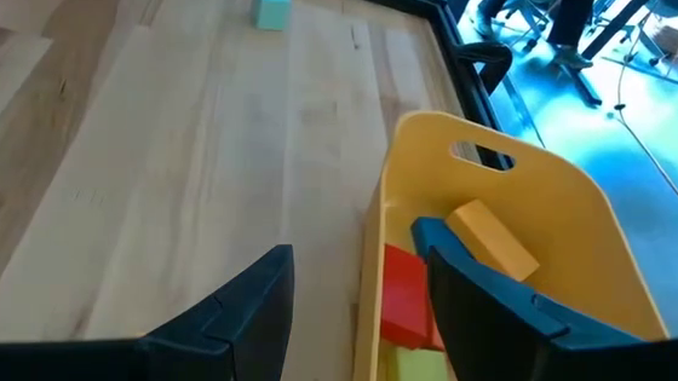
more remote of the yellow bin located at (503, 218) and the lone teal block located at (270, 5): the lone teal block
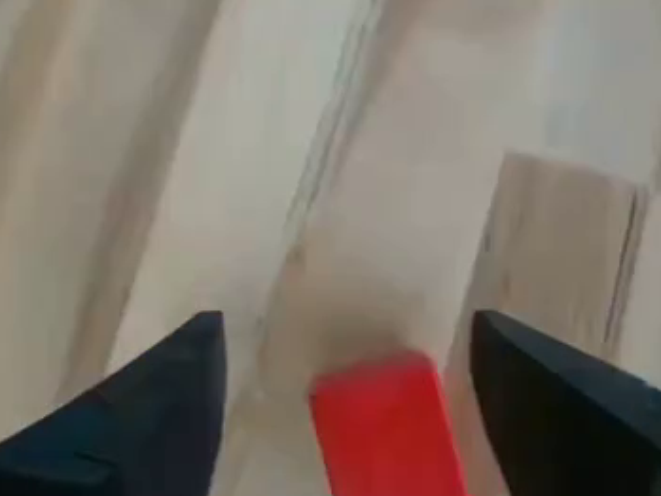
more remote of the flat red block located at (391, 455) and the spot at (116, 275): the spot at (116, 275)
